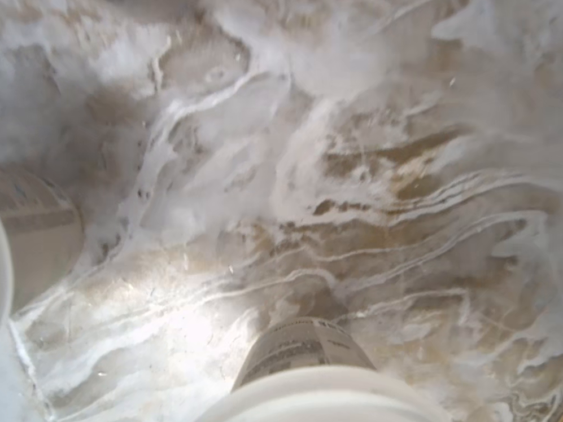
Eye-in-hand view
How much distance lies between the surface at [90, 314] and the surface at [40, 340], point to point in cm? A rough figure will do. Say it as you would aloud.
Two centimetres.
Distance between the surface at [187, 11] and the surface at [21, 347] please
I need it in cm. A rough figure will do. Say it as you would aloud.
Fifteen centimetres.
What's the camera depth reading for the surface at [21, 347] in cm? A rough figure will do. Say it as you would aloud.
Seventeen centimetres.
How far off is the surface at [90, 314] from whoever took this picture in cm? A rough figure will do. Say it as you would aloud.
Seventeen centimetres.
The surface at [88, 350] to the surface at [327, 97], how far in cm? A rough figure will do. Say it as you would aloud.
Fourteen centimetres.
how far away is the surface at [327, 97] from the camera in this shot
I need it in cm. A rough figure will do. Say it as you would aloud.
Sixteen centimetres.
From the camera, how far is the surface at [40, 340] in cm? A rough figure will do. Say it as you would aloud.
Seventeen centimetres.
